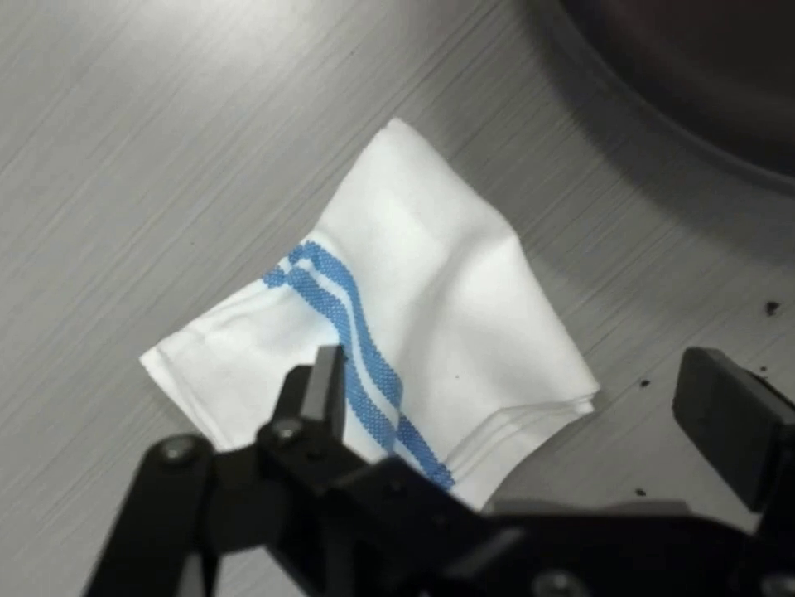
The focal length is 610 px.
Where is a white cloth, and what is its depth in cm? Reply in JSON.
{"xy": [407, 284], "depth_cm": 25.2}
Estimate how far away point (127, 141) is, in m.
0.266
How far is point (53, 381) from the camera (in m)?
0.291
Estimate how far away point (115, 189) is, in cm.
27.0
